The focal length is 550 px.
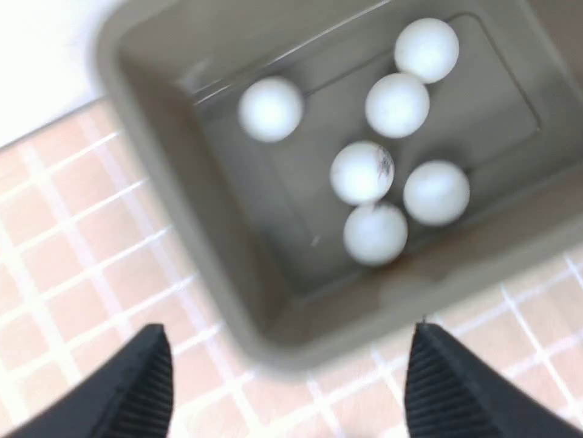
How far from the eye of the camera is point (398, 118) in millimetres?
345

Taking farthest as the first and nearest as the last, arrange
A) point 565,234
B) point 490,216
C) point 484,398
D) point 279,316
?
point 490,216 → point 279,316 → point 565,234 → point 484,398

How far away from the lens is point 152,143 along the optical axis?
290 millimetres

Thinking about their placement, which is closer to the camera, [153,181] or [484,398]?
[484,398]

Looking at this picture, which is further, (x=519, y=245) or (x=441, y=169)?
(x=441, y=169)

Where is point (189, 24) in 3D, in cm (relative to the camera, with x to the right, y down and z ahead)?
(-5.8, -11.0, 31.2)

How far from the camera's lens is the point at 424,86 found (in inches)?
13.76

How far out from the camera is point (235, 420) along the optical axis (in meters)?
0.366

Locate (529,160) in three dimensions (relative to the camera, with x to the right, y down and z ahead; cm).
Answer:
(15.7, -3.9, 36.8)

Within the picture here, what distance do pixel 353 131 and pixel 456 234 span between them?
9.6 centimetres

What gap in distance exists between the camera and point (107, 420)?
0.254 feet

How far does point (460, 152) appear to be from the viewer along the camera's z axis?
1.216 ft

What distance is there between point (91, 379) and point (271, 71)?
320 millimetres

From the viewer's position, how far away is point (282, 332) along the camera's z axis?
1.002ft

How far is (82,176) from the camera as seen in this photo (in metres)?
0.385

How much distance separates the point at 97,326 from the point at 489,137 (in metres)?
0.295

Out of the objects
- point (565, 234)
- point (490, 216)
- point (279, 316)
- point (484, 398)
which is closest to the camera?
point (484, 398)

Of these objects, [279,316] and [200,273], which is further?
[279,316]

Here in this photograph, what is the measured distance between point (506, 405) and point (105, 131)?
357mm

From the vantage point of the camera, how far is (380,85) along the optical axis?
1.138ft

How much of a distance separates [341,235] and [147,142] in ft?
0.477

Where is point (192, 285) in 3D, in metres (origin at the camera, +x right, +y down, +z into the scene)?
(-0.068, 0.045, 0.375)

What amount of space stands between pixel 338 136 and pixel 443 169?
7.5 cm
